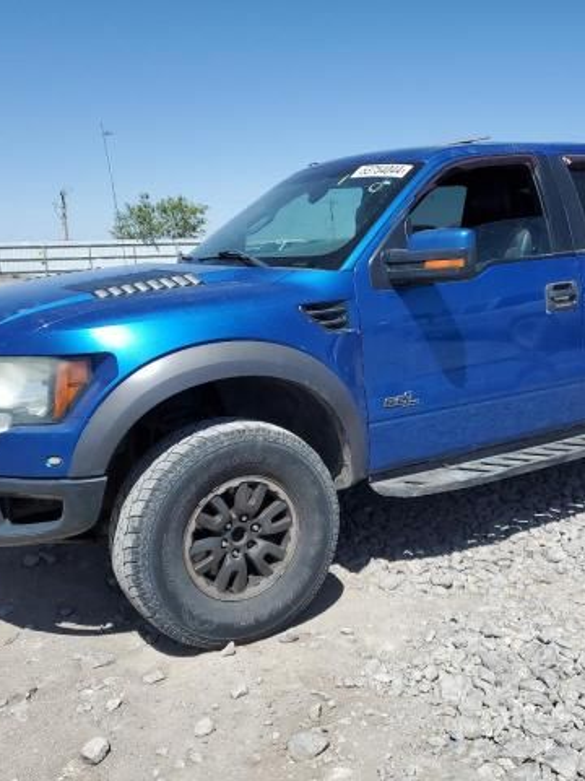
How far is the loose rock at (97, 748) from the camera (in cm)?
243.2
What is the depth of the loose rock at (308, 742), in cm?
245.3
